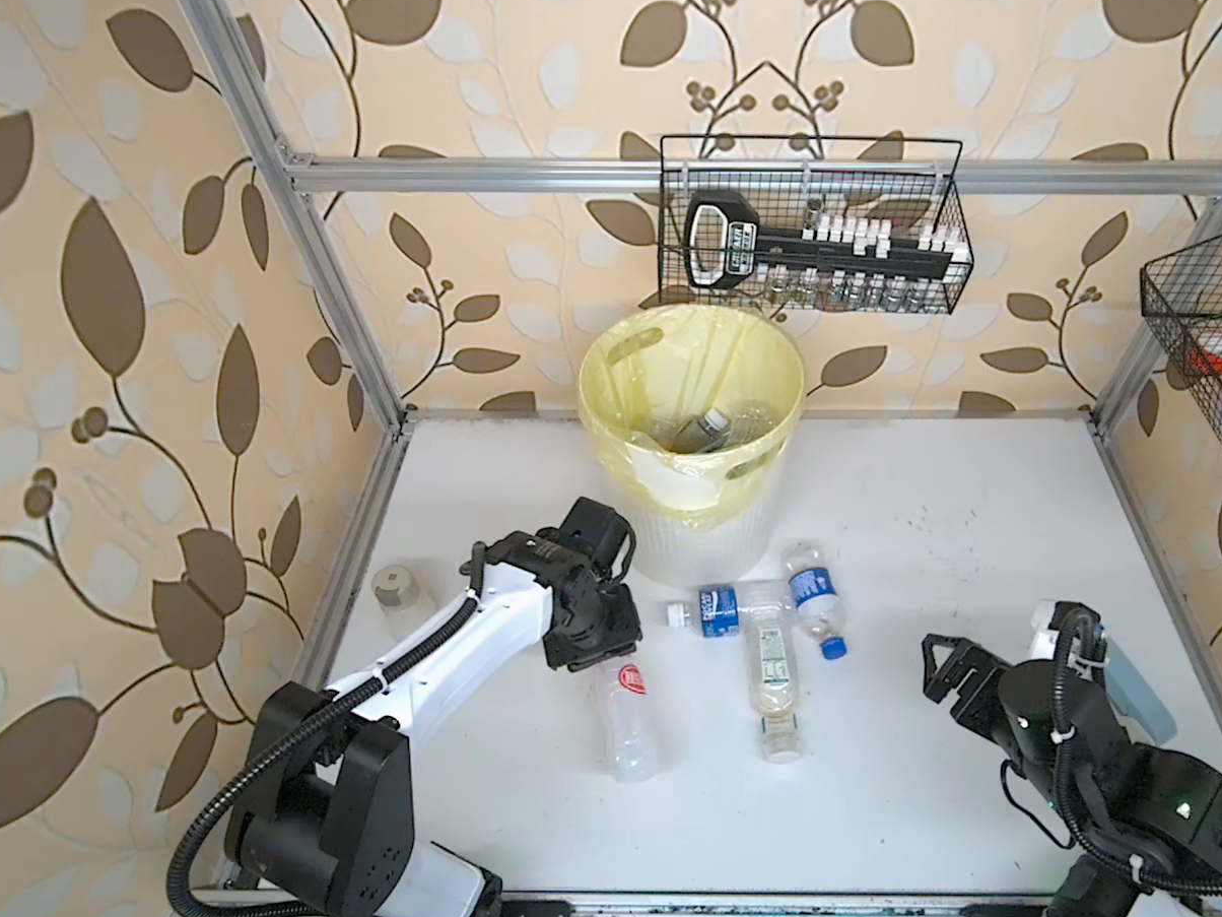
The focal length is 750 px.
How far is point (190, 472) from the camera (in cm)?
79.2
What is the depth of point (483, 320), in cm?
112.6
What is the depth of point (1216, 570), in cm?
100.1
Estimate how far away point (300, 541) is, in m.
1.013
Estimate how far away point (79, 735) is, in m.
0.667
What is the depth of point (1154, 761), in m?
0.550
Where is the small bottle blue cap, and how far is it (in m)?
(814, 593), 0.955 m
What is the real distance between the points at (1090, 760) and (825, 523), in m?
0.584
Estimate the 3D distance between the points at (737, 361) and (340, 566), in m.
0.658
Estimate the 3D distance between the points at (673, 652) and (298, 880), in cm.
55.2
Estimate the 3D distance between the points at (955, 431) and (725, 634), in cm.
55.5
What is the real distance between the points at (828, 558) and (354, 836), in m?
0.707
